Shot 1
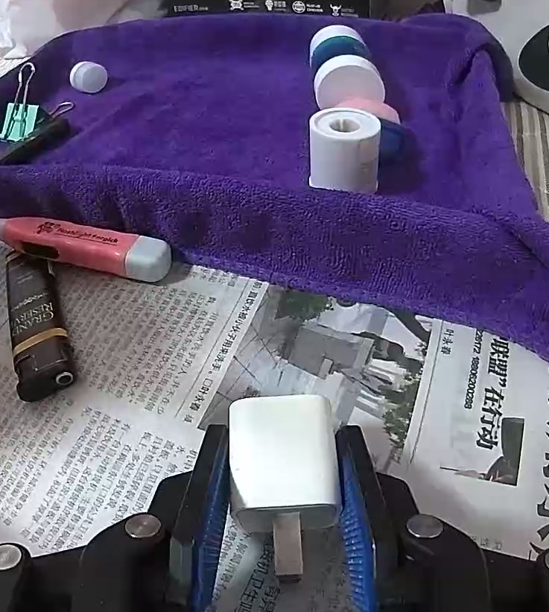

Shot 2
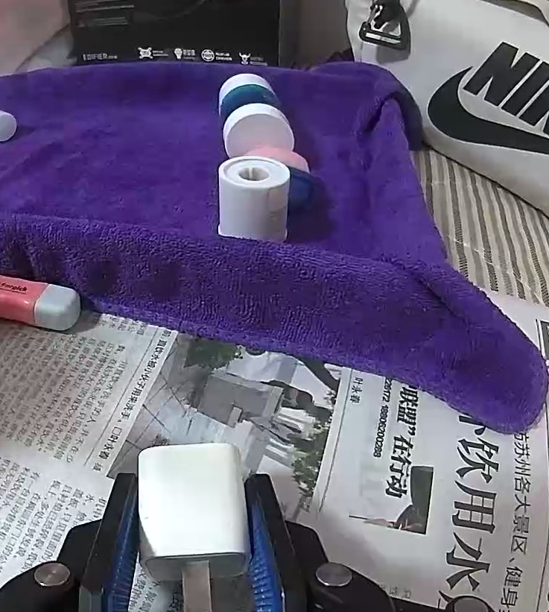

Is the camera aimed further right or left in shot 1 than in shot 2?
left

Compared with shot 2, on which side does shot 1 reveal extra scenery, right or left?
left

